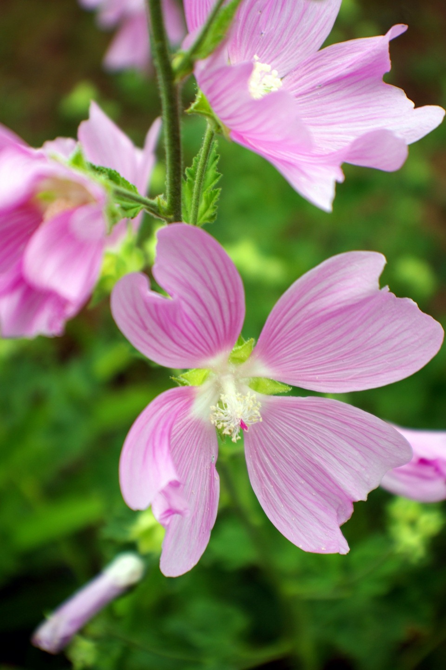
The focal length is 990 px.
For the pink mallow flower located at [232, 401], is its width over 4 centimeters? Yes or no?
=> yes
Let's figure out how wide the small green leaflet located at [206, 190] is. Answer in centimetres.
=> roughly 0.7 centimeters
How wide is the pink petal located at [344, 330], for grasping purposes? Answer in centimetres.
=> roughly 2.7 centimeters
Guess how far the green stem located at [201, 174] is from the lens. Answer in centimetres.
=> roughly 20.3 centimeters
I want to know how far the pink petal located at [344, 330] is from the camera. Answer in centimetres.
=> roughly 19.7 centimeters
